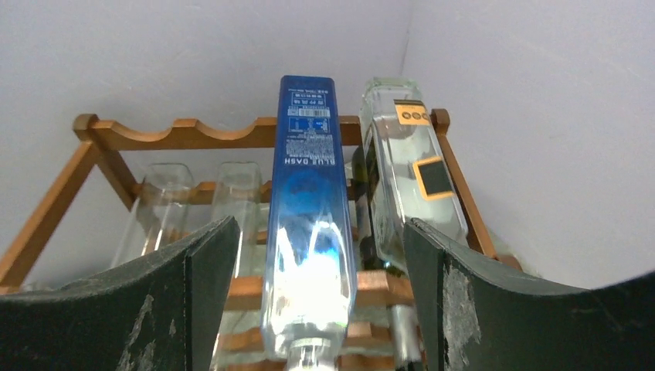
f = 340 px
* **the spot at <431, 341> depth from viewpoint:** 11 centimeters
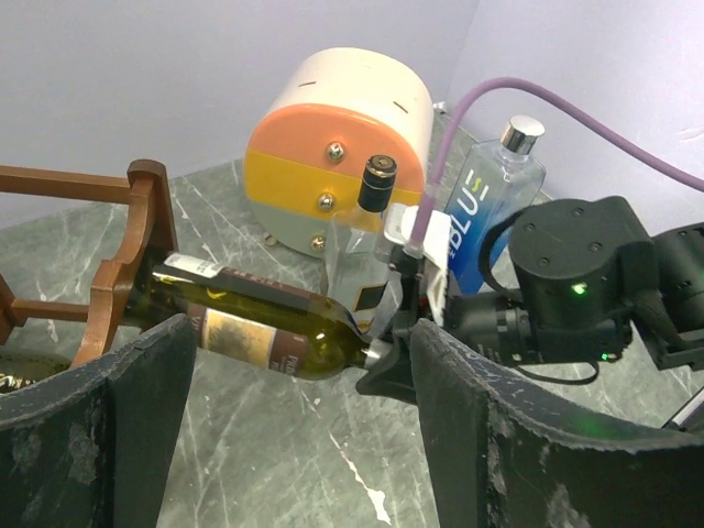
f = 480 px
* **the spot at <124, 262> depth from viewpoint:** 34 centimeters
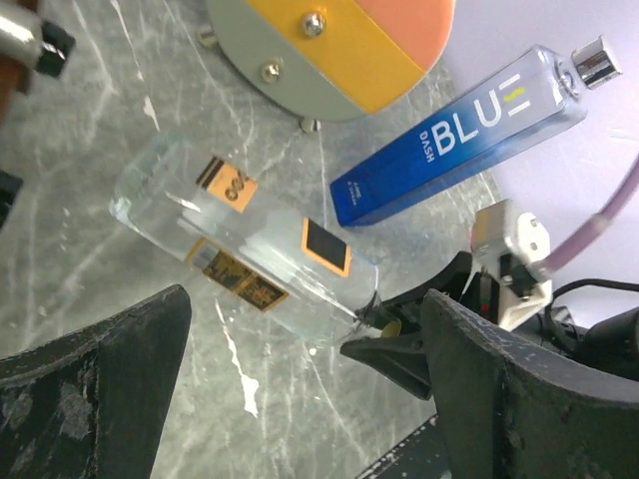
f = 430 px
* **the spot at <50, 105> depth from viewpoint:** 37 centimeters
